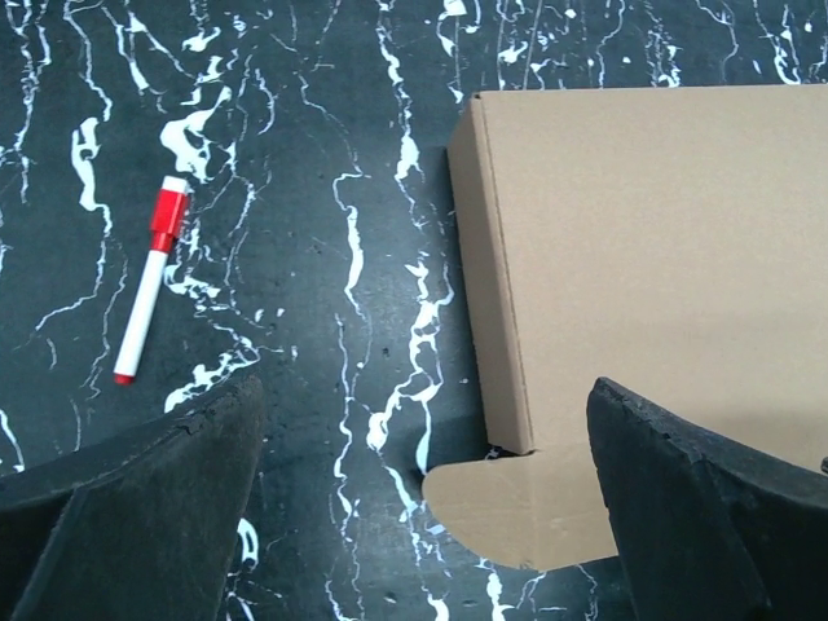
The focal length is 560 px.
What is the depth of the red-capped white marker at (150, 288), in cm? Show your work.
True size ≈ 11.2 cm
Endpoints: (127, 383), (178, 177)
Size in the image = sqrt((178 - 127)^2 + (383 - 177)^2) = 212 px
Depth = focal length * true size / size in the image = 560 * 11.2 / 212 = 29.6 cm
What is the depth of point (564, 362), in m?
0.273
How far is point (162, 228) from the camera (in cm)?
29.4
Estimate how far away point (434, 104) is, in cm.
34.4
